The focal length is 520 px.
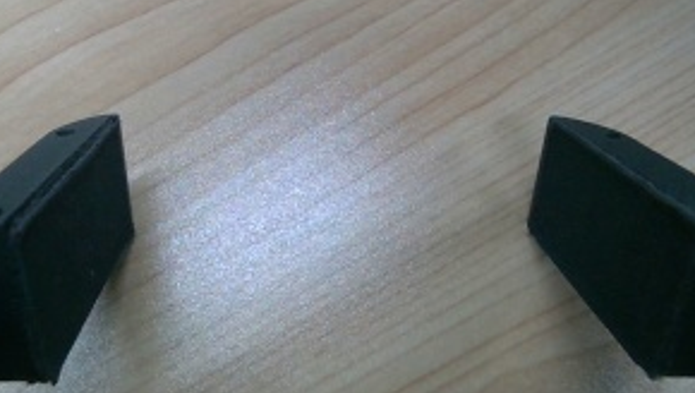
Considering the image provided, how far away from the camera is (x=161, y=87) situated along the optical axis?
0.112 meters

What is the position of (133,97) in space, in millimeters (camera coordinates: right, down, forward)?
(-48, -22, 111)

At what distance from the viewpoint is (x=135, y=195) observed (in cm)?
10.3

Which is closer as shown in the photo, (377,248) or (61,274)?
(61,274)

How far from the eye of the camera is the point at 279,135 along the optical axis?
11.1cm

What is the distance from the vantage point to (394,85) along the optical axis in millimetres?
118

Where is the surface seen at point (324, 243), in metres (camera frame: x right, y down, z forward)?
(-0.005, 0.009, 0.104)

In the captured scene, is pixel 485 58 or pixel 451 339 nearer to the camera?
pixel 451 339

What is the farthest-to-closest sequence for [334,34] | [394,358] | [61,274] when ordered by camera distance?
[334,34], [394,358], [61,274]

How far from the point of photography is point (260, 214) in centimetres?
10.4

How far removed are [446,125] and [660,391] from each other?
6.3 cm

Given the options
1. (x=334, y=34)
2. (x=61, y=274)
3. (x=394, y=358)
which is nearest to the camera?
(x=61, y=274)

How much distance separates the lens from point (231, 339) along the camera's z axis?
0.314 ft

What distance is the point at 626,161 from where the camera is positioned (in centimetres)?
8.1

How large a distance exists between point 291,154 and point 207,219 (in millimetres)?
22

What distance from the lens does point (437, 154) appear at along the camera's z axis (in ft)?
0.370

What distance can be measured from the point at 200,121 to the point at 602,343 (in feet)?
0.298

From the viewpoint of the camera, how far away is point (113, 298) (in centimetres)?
9.6

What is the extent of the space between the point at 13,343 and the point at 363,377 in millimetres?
57

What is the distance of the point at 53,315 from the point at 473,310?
7.2cm

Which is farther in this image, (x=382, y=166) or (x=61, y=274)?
(x=382, y=166)

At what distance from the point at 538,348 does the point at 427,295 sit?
0.022m

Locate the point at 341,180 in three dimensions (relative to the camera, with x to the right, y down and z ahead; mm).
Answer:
(-1, -3, 109)
